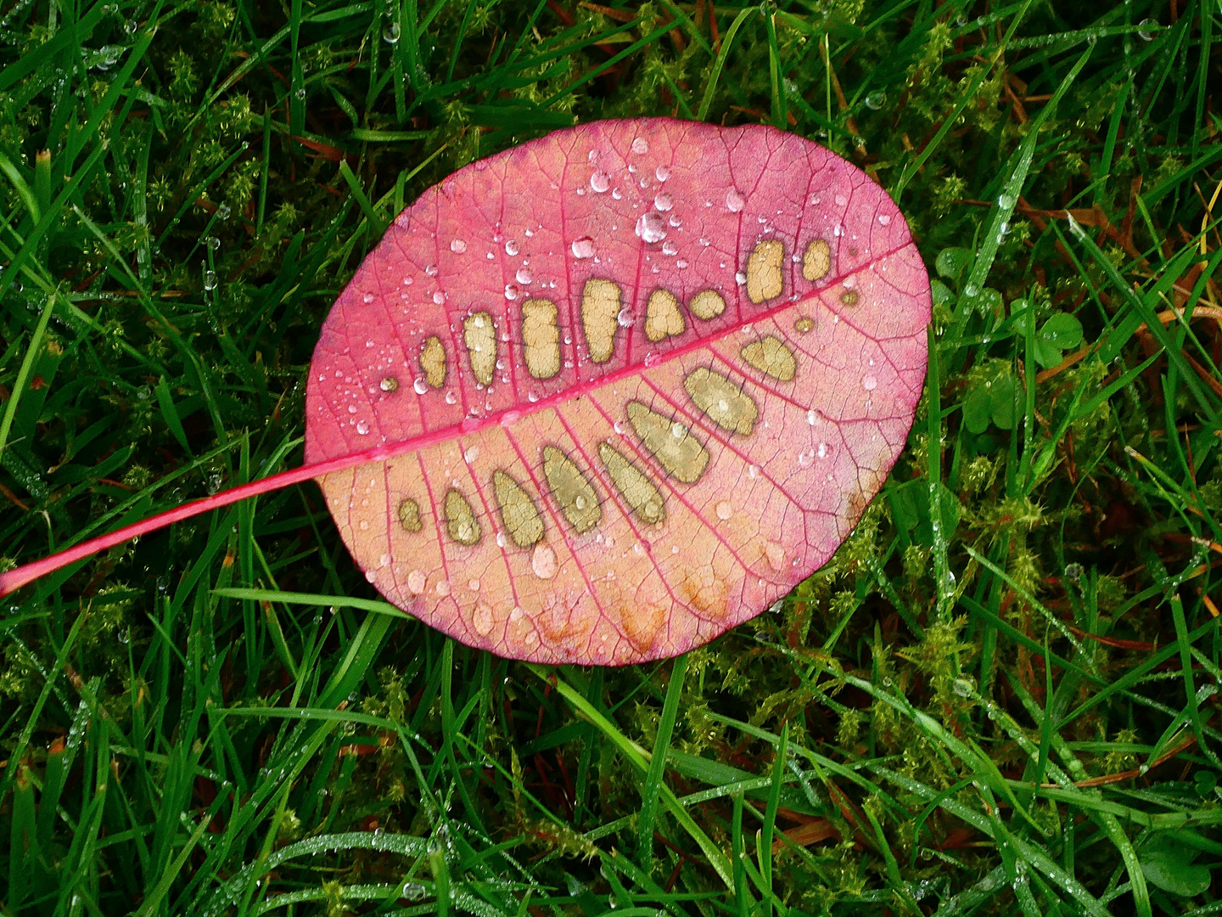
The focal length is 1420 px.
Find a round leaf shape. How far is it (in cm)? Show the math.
Pixel: (619, 388)
Endpoints: (340, 525), (911, 246)
Size in pixels = sqrt((911 - 340)**2 + (525 - 246)**2) = 636 px
Actual size ~ 6.3 cm
Depth = focal length * actual size / size in pixels = 1420 * 6.3 / 636 = 14.1 cm
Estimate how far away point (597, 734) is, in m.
0.160
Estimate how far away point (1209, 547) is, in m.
0.168
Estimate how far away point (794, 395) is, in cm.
14.1
